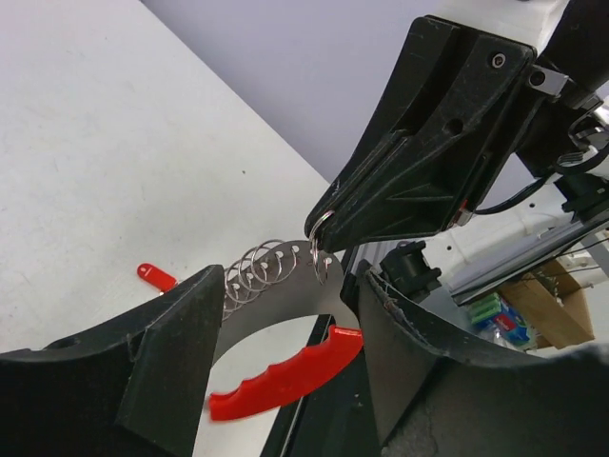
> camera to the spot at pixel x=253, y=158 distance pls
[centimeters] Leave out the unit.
68.8
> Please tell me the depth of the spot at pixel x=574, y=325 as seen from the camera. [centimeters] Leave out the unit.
90.0
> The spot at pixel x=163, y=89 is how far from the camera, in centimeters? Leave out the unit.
63.2
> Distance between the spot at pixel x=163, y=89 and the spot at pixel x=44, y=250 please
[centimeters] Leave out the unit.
37.3
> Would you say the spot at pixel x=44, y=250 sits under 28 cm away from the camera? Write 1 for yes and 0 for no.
0
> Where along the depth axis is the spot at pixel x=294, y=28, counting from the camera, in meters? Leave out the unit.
0.736
